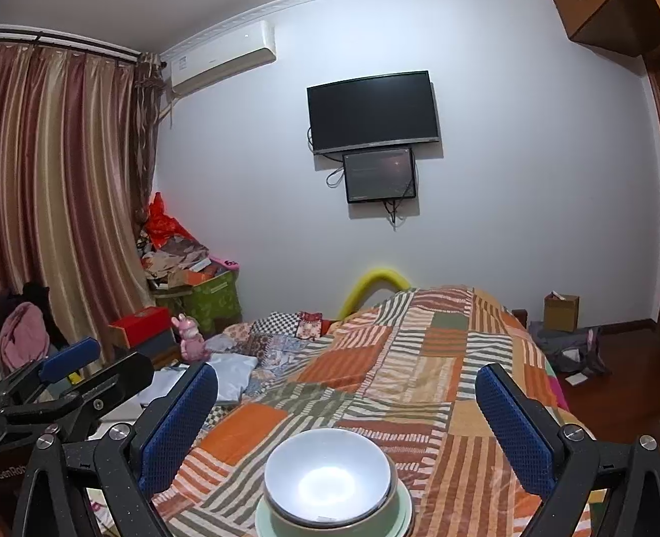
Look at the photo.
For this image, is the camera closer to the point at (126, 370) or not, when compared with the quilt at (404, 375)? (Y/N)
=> Y.
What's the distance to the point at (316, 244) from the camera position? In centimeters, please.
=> About 191.5 cm.
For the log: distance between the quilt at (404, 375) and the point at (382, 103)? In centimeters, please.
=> About 148.0 cm.
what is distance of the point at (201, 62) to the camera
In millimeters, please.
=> About 1729 mm.
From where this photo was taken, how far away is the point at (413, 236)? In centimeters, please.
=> About 174.1 cm.
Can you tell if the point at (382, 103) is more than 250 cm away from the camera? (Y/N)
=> N.
